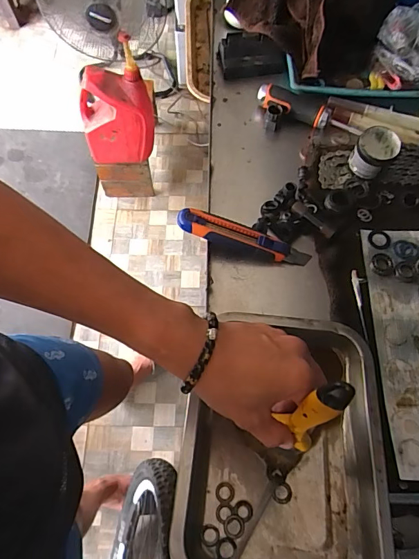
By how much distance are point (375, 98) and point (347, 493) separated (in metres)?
0.558

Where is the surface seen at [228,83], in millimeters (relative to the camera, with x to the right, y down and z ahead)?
(32, -325, 683)

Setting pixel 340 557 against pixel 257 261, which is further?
pixel 257 261

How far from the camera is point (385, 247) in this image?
53.5 cm

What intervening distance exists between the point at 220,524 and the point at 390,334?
0.912ft

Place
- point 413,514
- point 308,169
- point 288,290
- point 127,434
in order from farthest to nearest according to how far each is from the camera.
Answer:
point 127,434 → point 308,169 → point 288,290 → point 413,514

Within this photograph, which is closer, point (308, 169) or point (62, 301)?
point (62, 301)

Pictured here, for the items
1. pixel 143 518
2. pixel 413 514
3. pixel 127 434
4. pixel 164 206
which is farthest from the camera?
pixel 164 206

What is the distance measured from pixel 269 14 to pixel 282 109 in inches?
6.63

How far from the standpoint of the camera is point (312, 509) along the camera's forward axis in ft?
1.303

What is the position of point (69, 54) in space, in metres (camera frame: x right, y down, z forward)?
(-0.715, -1.150, 2.105)

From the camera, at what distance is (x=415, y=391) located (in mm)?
454

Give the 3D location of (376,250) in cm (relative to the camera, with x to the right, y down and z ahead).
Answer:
(21.6, -3.8, 53.2)

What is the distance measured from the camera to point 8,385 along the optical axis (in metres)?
0.410

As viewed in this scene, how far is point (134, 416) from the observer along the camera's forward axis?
51.44 inches

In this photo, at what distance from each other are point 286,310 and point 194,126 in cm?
153.6

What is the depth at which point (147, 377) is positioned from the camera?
52.78 inches

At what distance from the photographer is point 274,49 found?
0.661 meters

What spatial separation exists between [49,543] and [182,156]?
158.0 centimetres

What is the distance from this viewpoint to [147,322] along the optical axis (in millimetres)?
312

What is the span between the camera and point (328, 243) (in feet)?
1.731

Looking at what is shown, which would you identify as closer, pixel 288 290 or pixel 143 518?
pixel 288 290

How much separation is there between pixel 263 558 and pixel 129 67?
1230 mm
